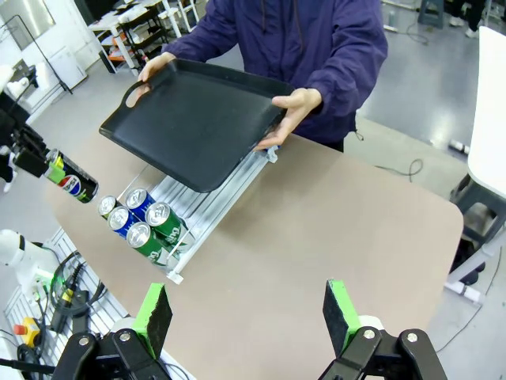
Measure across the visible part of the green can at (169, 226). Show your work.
Real span: about 4.6 cm
Edge pixels: (162, 234), (179, 217)
Span in pixels = sqrt((179 - 162)^2 + (234 - 217)^2) = 24 px
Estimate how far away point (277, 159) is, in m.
0.700
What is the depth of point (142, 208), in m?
0.538
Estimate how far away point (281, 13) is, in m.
0.586
